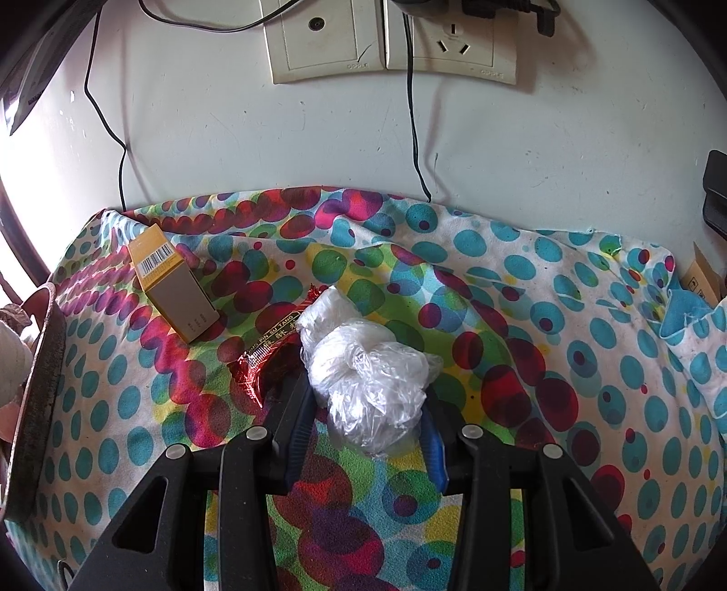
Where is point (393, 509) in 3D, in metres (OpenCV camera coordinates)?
(0.012, 0.083, 0.092)

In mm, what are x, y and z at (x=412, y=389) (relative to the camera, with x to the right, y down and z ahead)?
(15, 25, 82)

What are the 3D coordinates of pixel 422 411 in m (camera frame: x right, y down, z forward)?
(0.019, 0.034, 0.086)

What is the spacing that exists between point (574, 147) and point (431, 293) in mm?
160

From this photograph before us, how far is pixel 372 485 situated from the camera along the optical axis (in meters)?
0.100

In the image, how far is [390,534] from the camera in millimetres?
85

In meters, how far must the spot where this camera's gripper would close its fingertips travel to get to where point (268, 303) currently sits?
0.083

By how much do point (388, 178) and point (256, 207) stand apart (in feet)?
0.398

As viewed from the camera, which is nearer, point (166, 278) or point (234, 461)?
point (234, 461)

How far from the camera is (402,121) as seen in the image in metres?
0.164

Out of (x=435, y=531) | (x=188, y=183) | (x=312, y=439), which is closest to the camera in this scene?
(x=435, y=531)

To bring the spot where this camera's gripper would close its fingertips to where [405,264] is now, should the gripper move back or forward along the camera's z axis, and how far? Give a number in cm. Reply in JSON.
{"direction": "forward", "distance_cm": 3.6}

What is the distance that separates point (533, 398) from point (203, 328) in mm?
191

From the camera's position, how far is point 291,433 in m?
0.079

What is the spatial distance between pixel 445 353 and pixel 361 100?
0.177 metres

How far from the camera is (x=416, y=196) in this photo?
0.685 feet

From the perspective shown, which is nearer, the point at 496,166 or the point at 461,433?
the point at 461,433

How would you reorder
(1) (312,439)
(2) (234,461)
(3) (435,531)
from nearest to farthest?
(2) (234,461) → (3) (435,531) → (1) (312,439)

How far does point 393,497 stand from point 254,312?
13.1cm

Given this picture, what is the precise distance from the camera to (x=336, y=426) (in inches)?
3.53

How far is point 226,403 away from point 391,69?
0.743ft

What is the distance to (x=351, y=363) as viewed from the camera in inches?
3.81

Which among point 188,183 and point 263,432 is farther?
point 188,183

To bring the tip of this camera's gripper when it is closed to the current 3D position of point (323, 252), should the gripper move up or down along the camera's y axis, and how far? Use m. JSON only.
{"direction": "up", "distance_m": 0.073}

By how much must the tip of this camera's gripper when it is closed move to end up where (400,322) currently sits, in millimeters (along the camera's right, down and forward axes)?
(18, -28, 20)

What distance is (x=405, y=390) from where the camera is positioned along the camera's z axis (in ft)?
0.270

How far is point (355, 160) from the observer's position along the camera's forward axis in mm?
197
